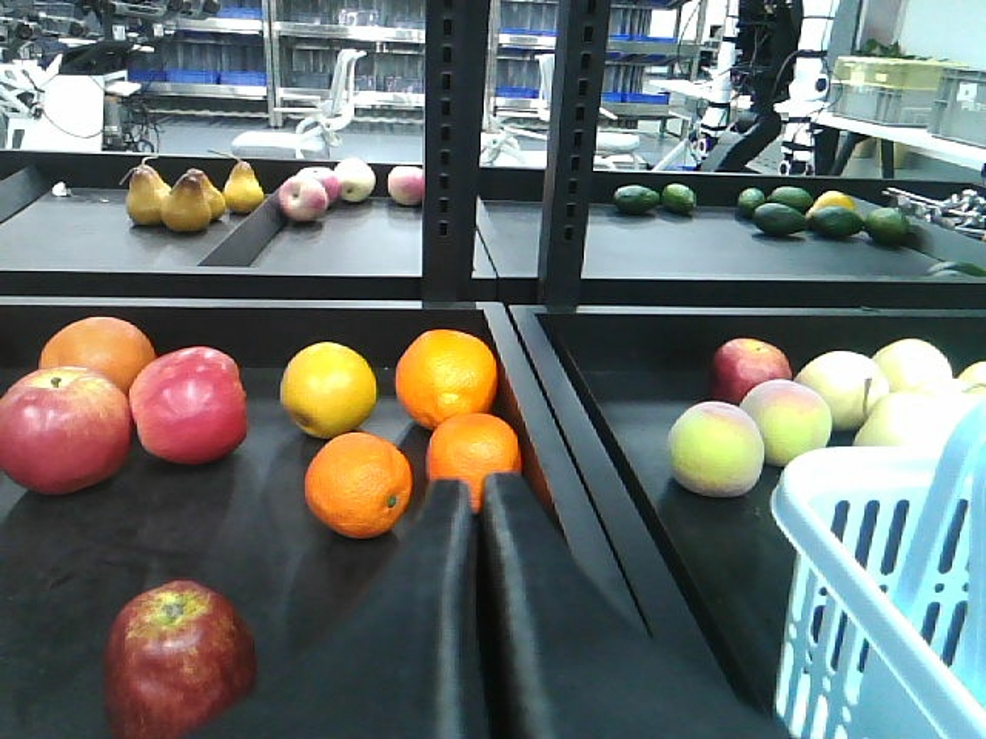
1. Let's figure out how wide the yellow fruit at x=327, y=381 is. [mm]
around 80 mm
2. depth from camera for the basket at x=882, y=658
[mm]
around 306 mm
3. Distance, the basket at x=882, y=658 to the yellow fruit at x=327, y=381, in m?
around 0.449 m
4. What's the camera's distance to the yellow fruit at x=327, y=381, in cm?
around 63.9 cm
